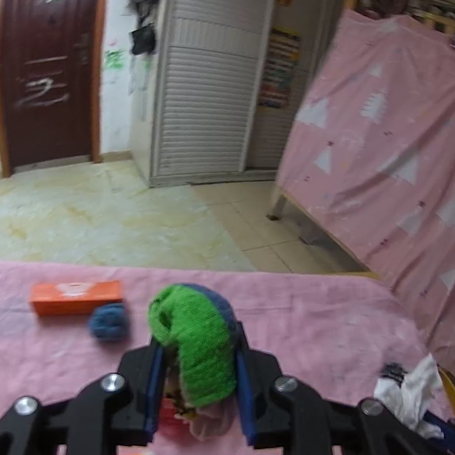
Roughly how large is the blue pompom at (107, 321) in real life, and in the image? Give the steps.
Physical span ≈ 3.2 cm
Endpoints: (104, 305), (112, 341)
Apparent span = √((112 − 104)² + (341 − 305)²) = 37 px
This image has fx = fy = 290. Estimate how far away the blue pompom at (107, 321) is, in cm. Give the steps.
Depth = focal length × physical span / apparent span = 290 × 3.2 / 37 = 25.1 cm
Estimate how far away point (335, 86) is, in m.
1.228
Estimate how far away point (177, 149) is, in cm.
192.4
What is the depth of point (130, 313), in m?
0.275
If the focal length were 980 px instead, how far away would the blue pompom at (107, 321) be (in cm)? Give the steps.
Depth = focal length × physical span / apparent span = 980 × 3.2 / 37 = 84.8 cm
